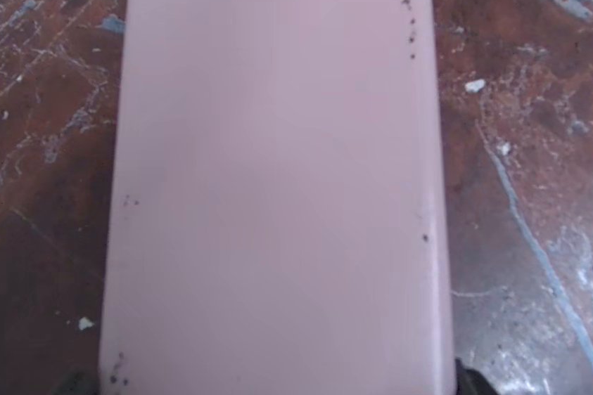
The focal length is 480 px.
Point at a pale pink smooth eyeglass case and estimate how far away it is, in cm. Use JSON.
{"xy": [278, 355], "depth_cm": 8.5}
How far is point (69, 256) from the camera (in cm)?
12.7
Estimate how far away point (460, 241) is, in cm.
12.0
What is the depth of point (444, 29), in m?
0.132
